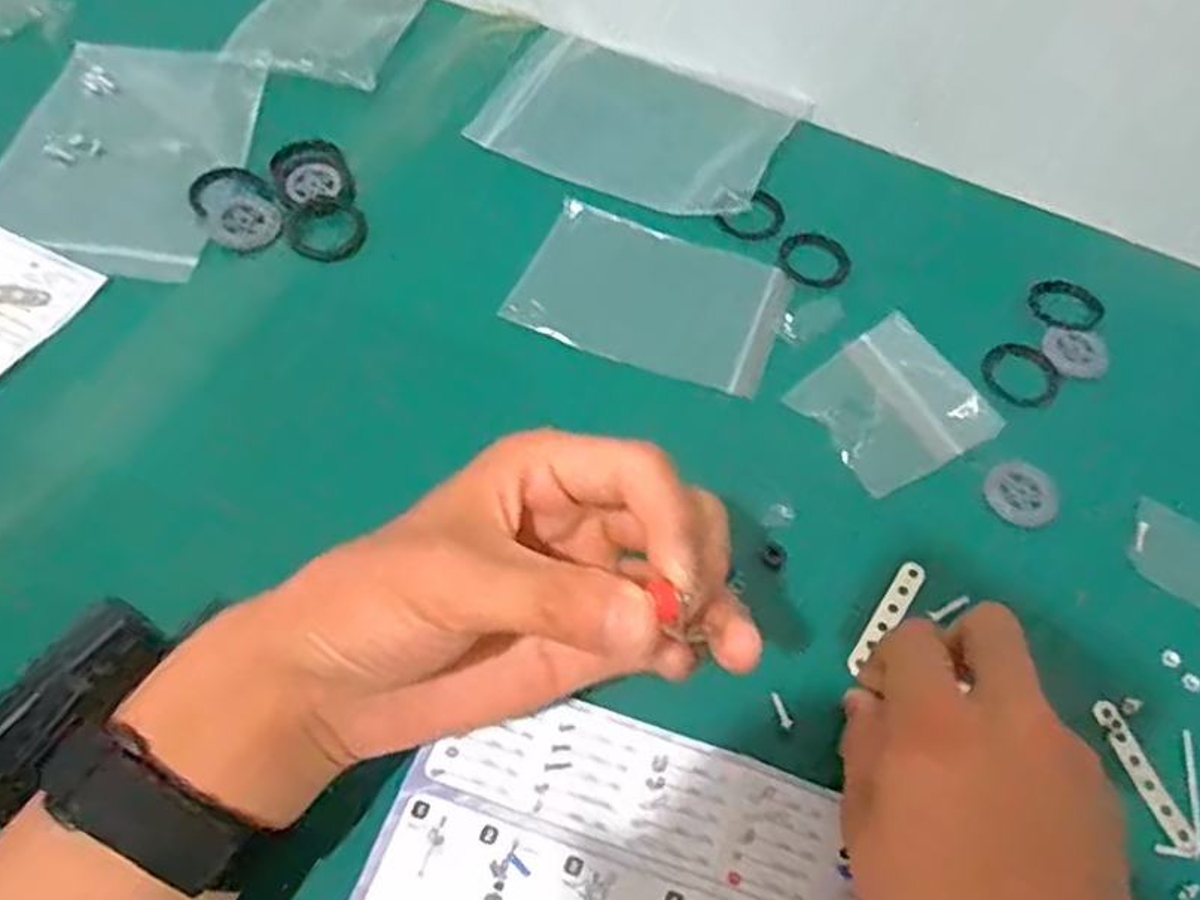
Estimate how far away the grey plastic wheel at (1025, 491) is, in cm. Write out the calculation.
Opposite edges: (982, 494), (1058, 494)
True span ≈ 3.4 cm
Apparent span = 1058 − 982 = 76 px
Focal length ≈ 920 px
Depth = focal length × true span ÷ apparent span = 920 × 3.4 ÷ 76 = 41.2 cm
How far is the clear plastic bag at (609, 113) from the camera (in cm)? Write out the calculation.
Opposite edges: (494, 88), (763, 177)
True span ≈ 15.9 cm
Apparent span = √((763 − 494)² + (177 − 88)²) = 283 px
Depth = focal length × true span ÷ apparent span = 920 × 15.9 ÷ 283 = 51.7 cm
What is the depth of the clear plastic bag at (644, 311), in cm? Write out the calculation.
Opposite edges: (530, 260), (776, 341)
True span ≈ 12.9 cm
Apparent span = √((776 − 530)² + (341 − 260)²) = 259 px
Depth = focal length × true span ÷ apparent span = 920 × 12.9 ÷ 259 = 45.8 cm
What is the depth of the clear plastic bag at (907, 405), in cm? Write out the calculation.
Opposite edges: (844, 344), (953, 461)
True span ≈ 7.5 cm
Apparent span = √((953 − 844)² + (461 − 344)²) = 160 px
Depth = focal length × true span ÷ apparent span = 920 × 7.5 ÷ 160 = 43.1 cm
